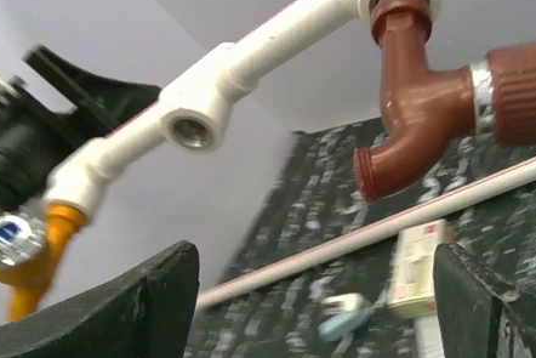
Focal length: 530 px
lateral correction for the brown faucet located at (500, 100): right
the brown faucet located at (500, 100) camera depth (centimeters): 17.5
